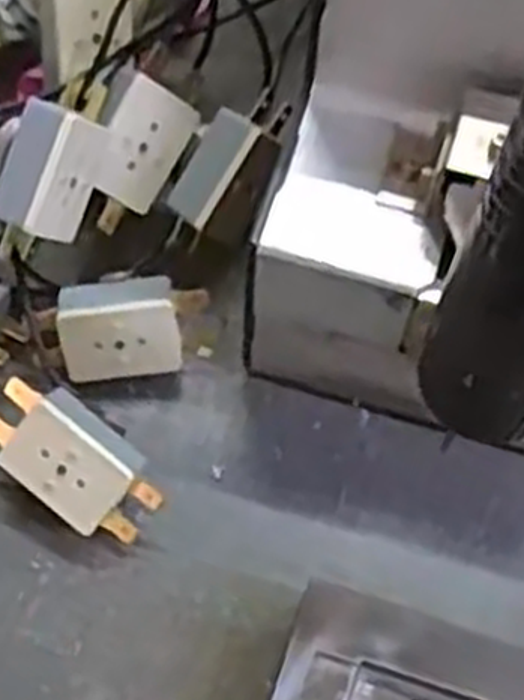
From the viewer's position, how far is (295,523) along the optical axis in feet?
1.190

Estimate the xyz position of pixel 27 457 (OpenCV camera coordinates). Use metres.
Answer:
(-0.072, 0.033, 0.342)

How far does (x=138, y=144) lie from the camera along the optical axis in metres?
0.372

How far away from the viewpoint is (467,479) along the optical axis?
14.63 inches

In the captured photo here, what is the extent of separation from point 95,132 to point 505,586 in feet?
0.631

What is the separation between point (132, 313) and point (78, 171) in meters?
0.047

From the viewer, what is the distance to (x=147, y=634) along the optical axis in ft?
1.125

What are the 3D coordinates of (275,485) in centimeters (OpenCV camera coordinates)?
(0.4, 4.5, 36.8)

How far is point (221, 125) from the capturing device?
37.7 cm

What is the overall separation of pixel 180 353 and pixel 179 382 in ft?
0.049

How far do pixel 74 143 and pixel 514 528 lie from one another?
184 millimetres

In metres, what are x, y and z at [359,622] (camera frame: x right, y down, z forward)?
(0.028, 0.079, 0.323)

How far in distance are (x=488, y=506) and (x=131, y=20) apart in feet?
0.656

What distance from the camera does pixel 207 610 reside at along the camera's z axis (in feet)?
1.141

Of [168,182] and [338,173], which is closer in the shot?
[338,173]

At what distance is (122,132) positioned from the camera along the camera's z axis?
36.6cm

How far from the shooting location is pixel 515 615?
1.159ft

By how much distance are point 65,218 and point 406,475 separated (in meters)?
0.138

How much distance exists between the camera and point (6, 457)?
0.344 meters

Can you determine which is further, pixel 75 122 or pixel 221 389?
pixel 221 389
